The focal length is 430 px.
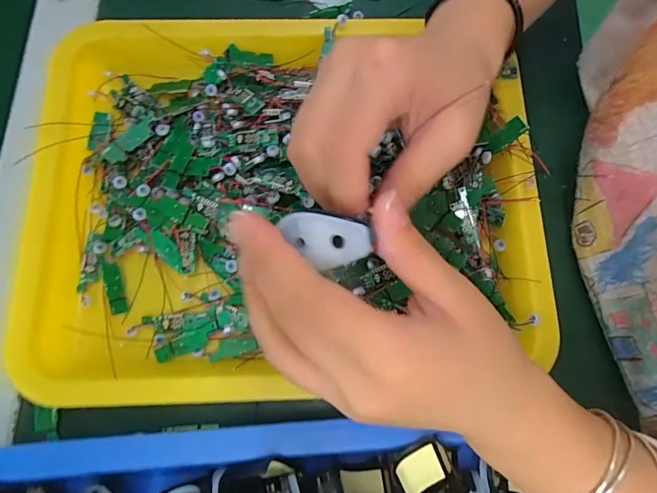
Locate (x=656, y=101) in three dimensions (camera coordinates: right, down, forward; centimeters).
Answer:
(16.5, -7.3, 21.2)

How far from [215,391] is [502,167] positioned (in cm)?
23.2

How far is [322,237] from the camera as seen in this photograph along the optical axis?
157 mm

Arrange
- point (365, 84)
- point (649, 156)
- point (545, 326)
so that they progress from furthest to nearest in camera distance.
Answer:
point (545, 326) → point (649, 156) → point (365, 84)

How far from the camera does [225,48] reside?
0.32 metres

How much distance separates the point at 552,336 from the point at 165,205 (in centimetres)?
26.1

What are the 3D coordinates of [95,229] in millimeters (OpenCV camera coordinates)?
(-163, -12, 307)

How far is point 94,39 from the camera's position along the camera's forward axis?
0.32 metres

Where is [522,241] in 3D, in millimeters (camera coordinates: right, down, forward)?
(128, -3, 284)

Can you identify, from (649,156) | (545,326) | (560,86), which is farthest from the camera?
(560,86)

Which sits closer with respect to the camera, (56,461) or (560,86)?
(56,461)

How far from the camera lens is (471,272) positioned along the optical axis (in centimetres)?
28.3

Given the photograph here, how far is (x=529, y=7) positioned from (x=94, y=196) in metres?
0.33

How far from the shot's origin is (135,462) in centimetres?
23.7

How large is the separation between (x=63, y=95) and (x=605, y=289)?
39.6 centimetres

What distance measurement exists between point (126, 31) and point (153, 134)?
0.08 metres

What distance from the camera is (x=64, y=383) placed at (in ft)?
0.84

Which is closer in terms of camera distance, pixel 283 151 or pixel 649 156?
pixel 649 156

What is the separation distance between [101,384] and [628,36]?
38.3 centimetres

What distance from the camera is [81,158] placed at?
30.7 centimetres

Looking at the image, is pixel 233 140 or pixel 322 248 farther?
pixel 233 140

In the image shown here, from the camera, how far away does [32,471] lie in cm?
23.8

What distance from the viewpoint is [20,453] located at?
0.24 meters
